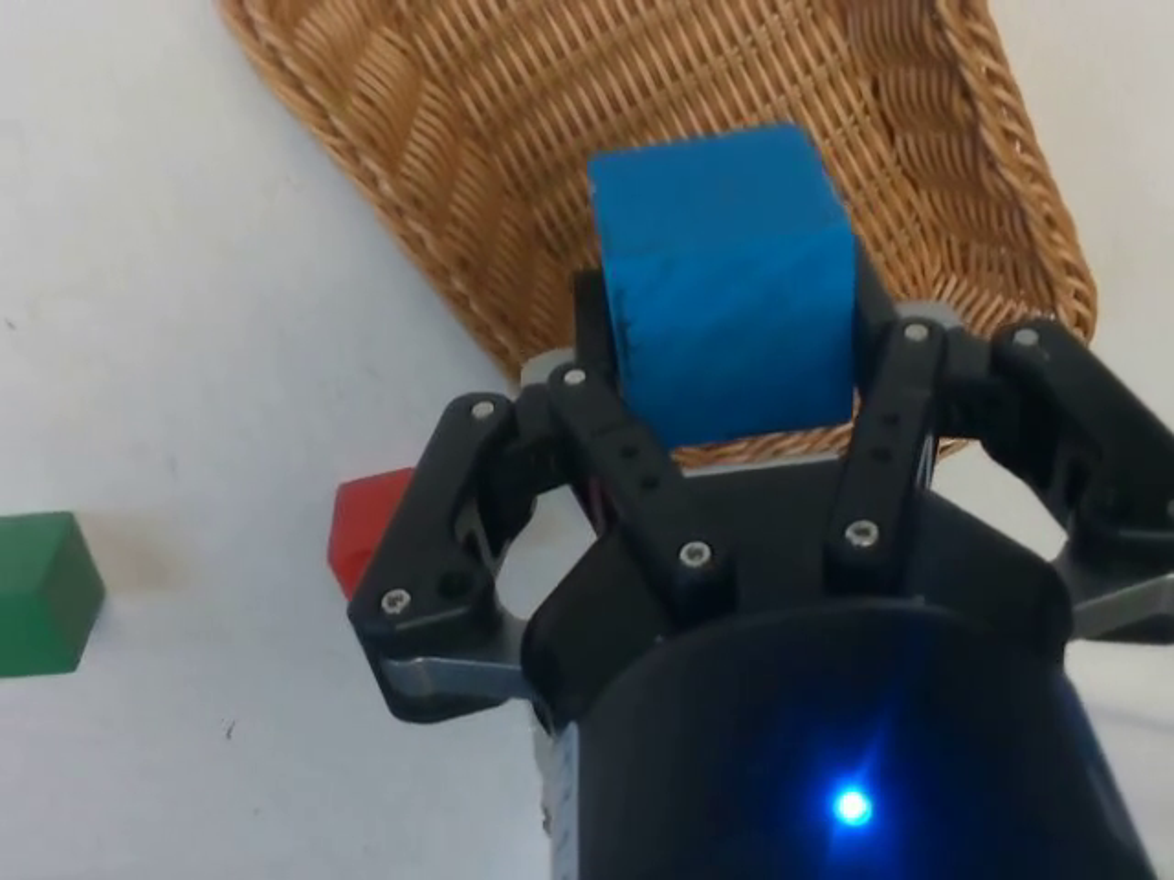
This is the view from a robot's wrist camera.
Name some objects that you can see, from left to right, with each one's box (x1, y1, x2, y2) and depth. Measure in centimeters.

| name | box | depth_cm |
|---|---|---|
| green cube | [0, 512, 105, 676] | 46.4 |
| brown wicker basket | [220, 0, 1097, 372] | 39.2 |
| red cube | [328, 468, 413, 600] | 47.8 |

